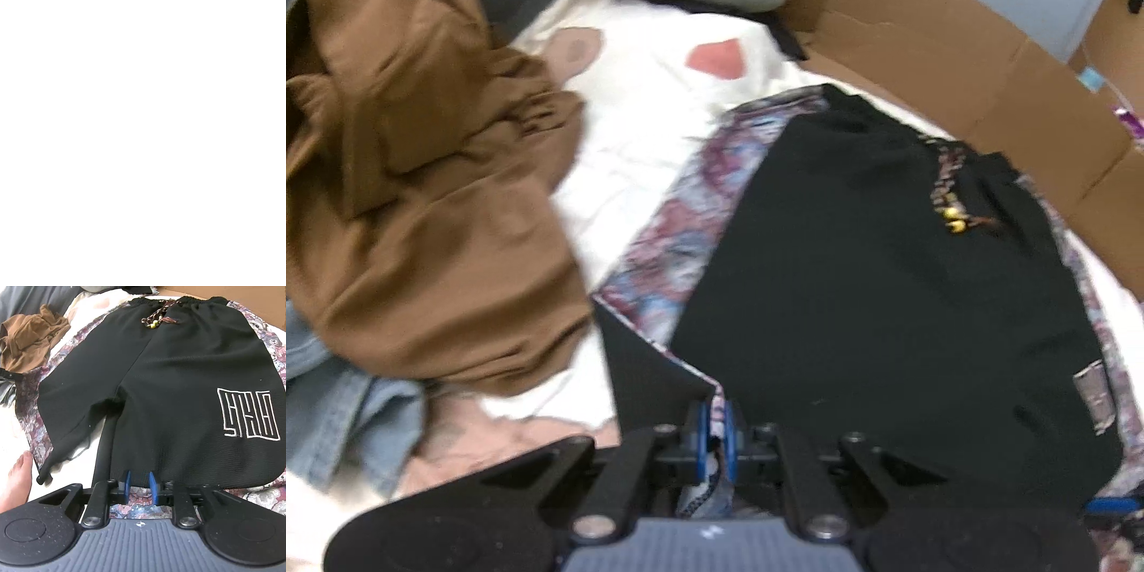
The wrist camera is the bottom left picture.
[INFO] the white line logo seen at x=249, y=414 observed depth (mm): 173
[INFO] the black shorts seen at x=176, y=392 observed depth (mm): 211
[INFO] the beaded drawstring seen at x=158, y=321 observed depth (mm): 290
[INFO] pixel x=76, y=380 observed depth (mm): 304
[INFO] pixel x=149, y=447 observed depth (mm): 192
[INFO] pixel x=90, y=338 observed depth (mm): 377
